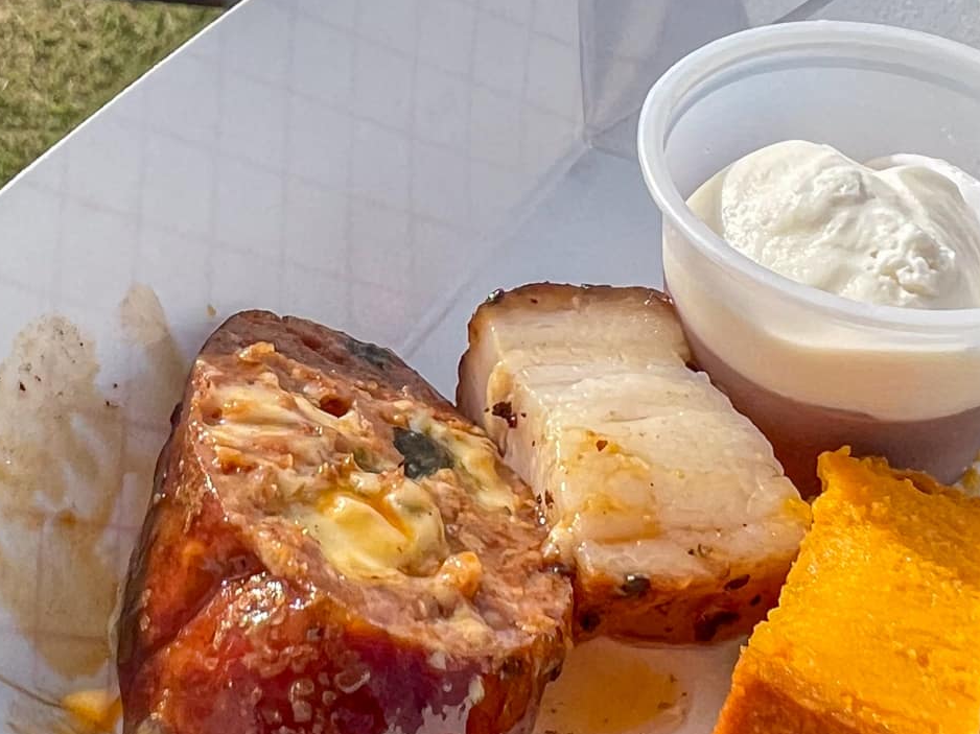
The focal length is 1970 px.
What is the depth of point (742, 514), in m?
0.194
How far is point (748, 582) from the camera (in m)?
0.190
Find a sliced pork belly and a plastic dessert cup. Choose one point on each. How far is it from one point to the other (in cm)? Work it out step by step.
Sliced pork belly: at (630, 462), depth ≈ 19.6 cm
Plastic dessert cup: at (826, 332), depth ≈ 20.7 cm
Offset across the image ≈ 2.5 cm
Depth offset = 20.7 − 19.6 = 1.1 cm
Distance = √(offset across the image² + depth offset²) = √(2.5² + 1.1²) = 2.7 cm
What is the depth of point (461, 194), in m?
0.249
